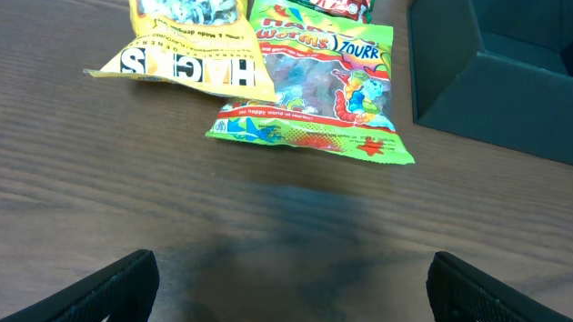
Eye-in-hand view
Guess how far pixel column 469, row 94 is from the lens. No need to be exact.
Approx. 9 inches.
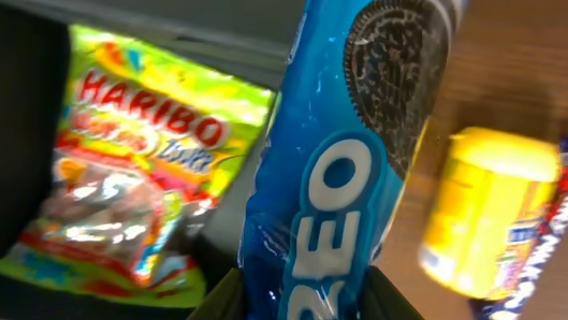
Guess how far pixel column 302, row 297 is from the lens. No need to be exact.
Approx. 3 inches.
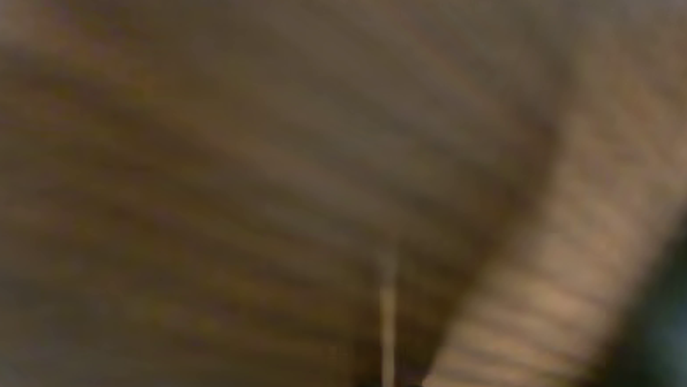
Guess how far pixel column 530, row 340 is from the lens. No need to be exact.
Approx. 4 inches.
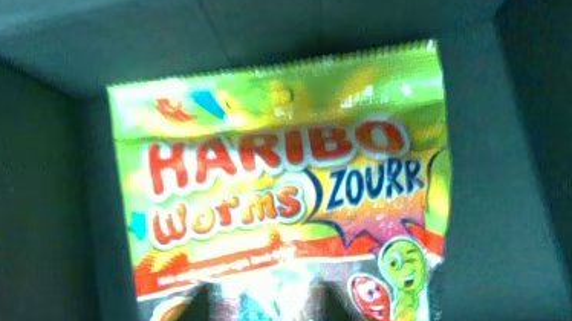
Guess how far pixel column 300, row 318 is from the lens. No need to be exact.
Approx. 7 inches.
